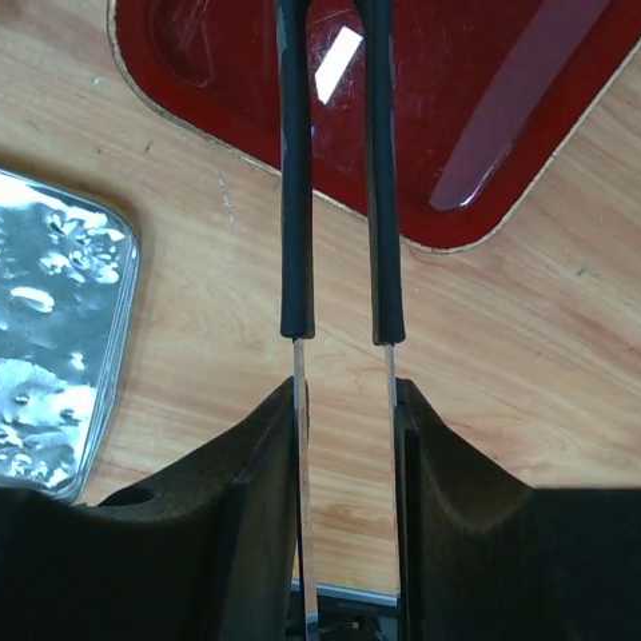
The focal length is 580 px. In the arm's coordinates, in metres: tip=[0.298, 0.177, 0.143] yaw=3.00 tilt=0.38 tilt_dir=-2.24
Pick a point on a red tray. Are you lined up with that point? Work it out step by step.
Red tray: at (505, 66)
Where the gripper would land: (305, 218)
Error right in the picture ≈ 0.084 m
Error up in the picture ≈ 0.061 m
Picture right, in the arm's axes = (cos(yaw), sin(yaw)) = (cos(3.00), sin(3.00)) = (-0.990, 0.141)
Picture up, in the arm's axes = (-sin(yaw), cos(yaw)) = (-0.141, -0.990)
Move = error right × picture right + error up × picture up = 0.084 × (-0.990, 0.141) + 0.061 × (-0.141, -0.990) = (-0.092, -0.049) m
Target = tip + move = (0.298, 0.177) + (-0.092, -0.049) = (0.206, 0.128) m
Distance to move = √((-0.092)² + (-0.049)²) = 0.104 m
Lined up (within 0.02 m)? 0.104 ≥ 0.02, so no
